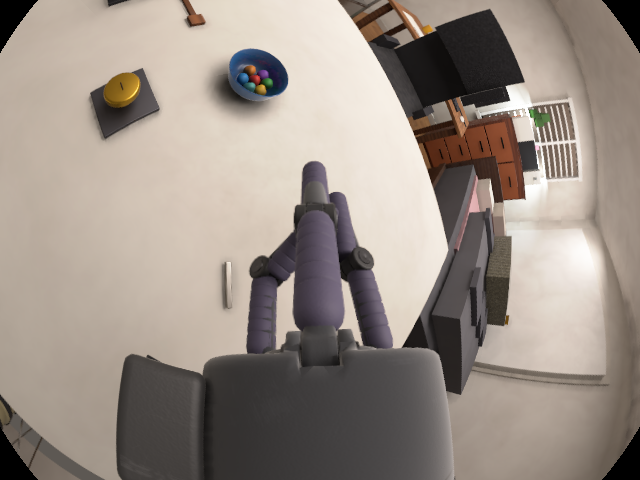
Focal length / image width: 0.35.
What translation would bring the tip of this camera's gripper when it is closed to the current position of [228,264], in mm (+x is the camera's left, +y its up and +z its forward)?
(139, -60, 193)

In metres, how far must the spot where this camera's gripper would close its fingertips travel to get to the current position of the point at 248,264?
0.261

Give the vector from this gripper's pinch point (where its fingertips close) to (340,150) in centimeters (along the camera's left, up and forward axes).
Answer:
(-5.1, 18.9, 36.7)

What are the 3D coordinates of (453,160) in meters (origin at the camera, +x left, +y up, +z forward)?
(-1.716, 1.022, 2.392)

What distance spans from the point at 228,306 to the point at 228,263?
0.224ft

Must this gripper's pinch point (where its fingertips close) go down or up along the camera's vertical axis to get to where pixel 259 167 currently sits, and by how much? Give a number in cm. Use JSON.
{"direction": "up", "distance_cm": 10.5}

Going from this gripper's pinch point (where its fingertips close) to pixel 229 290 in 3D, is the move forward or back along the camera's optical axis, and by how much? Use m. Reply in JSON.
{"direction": "forward", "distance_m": 0.192}

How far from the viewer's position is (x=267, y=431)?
30 mm

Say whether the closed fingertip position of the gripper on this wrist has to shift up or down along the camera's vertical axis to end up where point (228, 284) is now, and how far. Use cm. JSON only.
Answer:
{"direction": "down", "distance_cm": 9.1}

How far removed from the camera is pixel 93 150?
18.4 cm

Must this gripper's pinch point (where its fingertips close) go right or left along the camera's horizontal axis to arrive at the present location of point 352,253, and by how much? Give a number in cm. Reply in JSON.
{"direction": "right", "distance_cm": 1.9}

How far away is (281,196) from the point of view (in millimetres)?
398

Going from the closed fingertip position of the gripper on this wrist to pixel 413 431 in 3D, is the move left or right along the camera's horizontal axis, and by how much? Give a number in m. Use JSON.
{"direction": "right", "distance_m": 0.022}

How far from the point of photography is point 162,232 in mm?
266

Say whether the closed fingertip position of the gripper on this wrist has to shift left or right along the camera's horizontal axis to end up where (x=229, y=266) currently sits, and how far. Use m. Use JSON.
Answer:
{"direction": "left", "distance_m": 0.137}

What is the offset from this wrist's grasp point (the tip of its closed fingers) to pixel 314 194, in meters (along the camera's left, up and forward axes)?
(0.000, -0.003, -0.036)

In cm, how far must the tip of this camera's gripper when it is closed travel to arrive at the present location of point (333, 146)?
40.4

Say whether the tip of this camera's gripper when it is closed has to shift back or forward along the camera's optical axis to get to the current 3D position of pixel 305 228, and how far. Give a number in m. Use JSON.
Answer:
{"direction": "back", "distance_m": 0.057}
